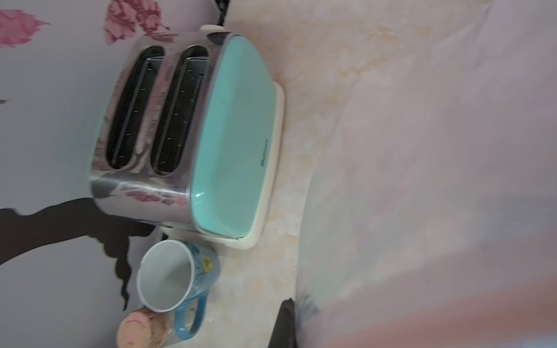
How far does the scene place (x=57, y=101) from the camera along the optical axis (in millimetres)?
341

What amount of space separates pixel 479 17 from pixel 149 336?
2.236 feet

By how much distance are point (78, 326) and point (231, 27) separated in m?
0.570

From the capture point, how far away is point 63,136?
0.352m

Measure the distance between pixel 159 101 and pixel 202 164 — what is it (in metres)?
0.092

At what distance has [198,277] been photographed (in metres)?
0.345

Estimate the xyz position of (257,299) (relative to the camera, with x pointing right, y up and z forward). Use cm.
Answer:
(-3.1, -18.2, 40.7)

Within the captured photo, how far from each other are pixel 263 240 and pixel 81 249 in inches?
10.37

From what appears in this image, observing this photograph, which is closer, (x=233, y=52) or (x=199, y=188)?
(x=199, y=188)

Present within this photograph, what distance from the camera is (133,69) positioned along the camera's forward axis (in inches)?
12.85

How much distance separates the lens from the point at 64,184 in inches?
14.17

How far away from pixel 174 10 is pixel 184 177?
0.391m

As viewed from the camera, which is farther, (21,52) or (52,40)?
(52,40)

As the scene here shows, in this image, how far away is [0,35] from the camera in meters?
0.284

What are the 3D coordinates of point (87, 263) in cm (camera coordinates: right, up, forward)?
(-28.3, -12.5, 40.6)

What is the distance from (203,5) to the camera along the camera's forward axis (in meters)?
0.585

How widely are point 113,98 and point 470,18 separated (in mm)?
580

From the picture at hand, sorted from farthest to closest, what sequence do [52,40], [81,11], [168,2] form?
[168,2]
[81,11]
[52,40]

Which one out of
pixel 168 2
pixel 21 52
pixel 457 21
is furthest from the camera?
pixel 168 2

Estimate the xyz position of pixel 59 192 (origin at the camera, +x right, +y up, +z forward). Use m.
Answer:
(-0.285, -0.023, 0.357)

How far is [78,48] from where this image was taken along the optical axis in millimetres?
355

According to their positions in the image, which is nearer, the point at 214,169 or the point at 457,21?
the point at 214,169

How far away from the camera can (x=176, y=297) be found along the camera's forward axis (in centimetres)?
35.2
